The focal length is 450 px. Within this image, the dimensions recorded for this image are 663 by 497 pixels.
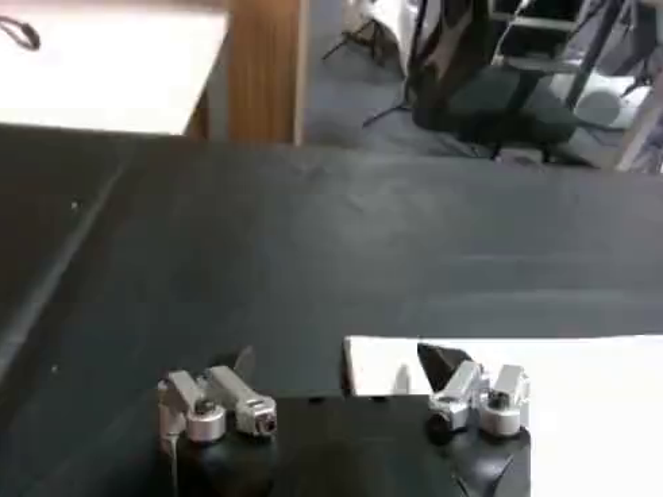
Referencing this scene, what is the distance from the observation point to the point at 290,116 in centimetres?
90.0

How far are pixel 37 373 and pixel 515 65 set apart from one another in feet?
4.654

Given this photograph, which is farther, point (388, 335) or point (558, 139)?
point (558, 139)

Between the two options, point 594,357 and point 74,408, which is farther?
point 594,357

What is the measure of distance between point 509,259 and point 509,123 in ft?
4.189

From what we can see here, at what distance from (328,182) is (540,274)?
0.177m

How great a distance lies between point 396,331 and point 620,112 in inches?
108.41

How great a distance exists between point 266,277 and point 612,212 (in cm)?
30.0

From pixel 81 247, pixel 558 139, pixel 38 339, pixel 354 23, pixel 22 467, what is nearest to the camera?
pixel 22 467

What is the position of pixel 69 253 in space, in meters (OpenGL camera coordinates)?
(-0.171, -0.003, -0.285)

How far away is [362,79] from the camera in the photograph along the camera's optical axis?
2.932 metres

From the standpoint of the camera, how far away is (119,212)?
0.321 metres

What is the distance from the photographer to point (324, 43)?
3318mm

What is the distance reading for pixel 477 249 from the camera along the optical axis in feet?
1.080

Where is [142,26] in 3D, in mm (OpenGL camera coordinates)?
(-297, 350, -688)

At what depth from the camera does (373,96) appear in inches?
106.70

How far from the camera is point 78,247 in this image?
0.948 ft

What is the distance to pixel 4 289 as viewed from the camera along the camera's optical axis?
256 mm

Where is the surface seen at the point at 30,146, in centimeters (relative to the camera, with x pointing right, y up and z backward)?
(-26.0, 8.8, -37.4)

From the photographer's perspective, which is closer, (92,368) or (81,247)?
(92,368)

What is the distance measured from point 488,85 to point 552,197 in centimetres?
115.8

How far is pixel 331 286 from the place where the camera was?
0.286 metres

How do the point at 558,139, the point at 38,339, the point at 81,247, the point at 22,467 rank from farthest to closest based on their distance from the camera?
the point at 558,139, the point at 81,247, the point at 38,339, the point at 22,467
